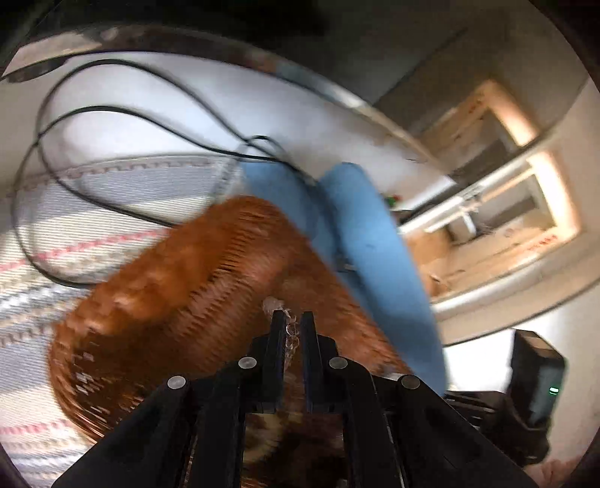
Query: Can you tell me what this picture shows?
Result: A black gripper reaches over a brown woven basket on a striped cloth, with a looped black cable and a blue object nearby.
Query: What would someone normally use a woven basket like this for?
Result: It is normally used for holding or storing small items.
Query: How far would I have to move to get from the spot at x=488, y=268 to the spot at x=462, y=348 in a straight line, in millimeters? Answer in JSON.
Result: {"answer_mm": 1782}
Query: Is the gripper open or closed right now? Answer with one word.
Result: Closed
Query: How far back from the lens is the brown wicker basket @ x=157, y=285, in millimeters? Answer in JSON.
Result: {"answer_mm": 115}
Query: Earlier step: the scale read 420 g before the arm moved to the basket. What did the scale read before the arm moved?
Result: The scale read 420 g.
